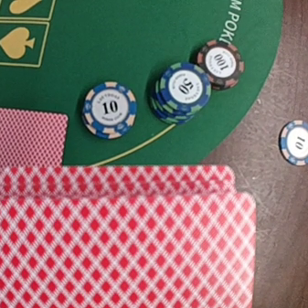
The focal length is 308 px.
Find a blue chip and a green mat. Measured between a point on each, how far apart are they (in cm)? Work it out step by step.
Blue chip: at (108, 110), depth ≈ 23.2 cm
Green mat: at (115, 13), depth ≈ 24.8 cm
Gap across the image ≈ 9.0 cm
Depth gap = 24.8 - 23.2 = 1.6 cm
Distance = sqrt(gap across the image^2 + depth gap^2) = sqrt(9.0^2 + 1.6^2) = 9.1 cm
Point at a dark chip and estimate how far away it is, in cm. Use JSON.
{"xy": [220, 65], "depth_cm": 23.3}
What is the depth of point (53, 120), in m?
0.24
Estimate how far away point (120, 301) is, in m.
0.06
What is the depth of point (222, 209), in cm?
6.3
